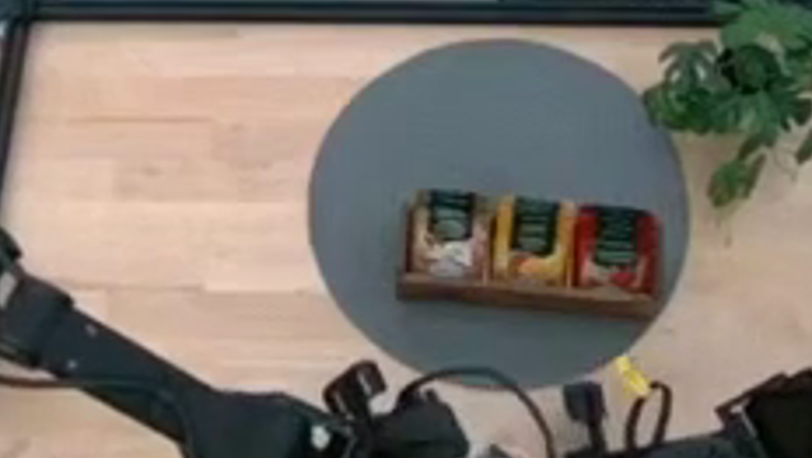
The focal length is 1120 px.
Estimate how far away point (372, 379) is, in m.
0.906
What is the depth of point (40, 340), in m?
0.669
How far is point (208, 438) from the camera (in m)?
0.725
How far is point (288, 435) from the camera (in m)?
0.751
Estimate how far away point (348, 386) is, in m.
0.914
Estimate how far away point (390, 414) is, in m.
0.859
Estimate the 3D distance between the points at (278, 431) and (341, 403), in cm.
17.1
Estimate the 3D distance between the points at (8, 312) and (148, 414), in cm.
10.9
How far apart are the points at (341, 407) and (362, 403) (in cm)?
2.2
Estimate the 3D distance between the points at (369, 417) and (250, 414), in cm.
18.7
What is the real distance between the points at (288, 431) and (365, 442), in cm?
11.0
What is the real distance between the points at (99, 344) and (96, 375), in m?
0.019
